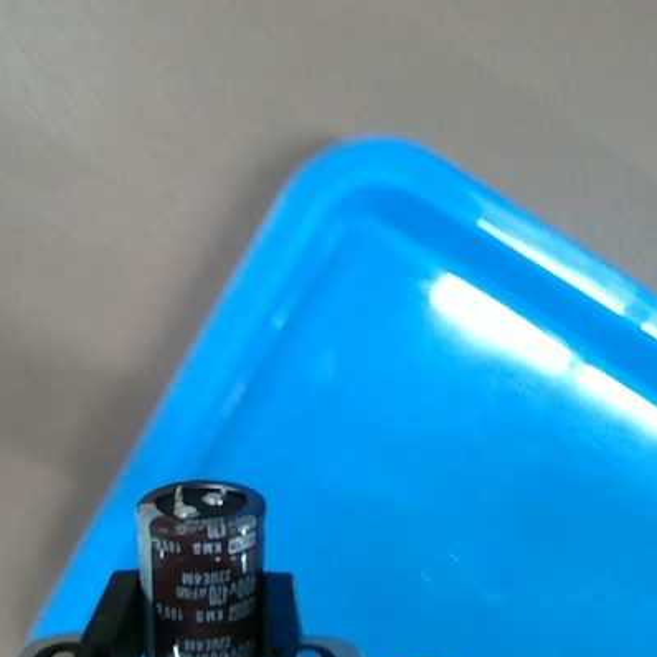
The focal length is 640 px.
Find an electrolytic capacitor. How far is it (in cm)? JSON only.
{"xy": [202, 565], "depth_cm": 13.7}
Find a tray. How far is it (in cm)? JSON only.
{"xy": [501, 482], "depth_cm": 26.2}
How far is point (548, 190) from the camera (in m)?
0.24
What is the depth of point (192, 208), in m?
0.24
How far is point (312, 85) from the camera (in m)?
0.23
